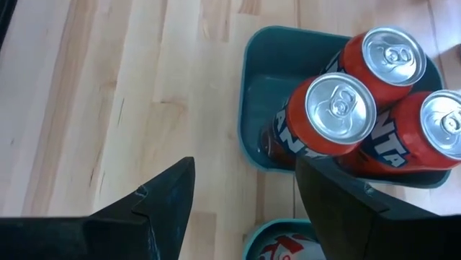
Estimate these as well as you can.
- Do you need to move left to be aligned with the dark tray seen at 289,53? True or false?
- False
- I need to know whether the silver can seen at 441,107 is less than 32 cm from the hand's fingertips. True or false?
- True
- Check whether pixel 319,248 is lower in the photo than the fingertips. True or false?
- True
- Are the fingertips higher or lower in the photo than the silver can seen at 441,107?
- Lower
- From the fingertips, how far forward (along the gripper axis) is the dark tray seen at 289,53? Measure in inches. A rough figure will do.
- 7 in
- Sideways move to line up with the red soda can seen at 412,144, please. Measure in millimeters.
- Right 129 mm
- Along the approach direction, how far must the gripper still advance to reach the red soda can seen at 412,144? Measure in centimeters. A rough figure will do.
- 7 cm
